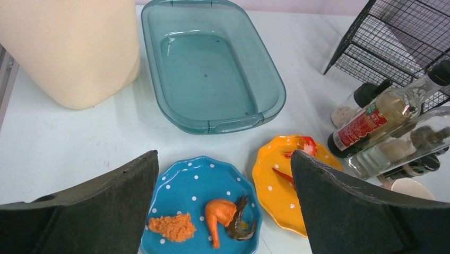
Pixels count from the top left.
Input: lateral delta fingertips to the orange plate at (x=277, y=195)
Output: right by 9.5 centimeters
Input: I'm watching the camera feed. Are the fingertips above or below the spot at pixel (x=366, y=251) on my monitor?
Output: above
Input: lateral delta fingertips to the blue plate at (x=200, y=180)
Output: left by 4.4 centimeters
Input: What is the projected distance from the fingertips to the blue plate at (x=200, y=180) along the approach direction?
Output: around 10.8 centimeters
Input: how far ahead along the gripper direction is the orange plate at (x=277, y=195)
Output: around 9.2 centimeters
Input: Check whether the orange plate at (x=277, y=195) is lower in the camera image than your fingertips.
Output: yes
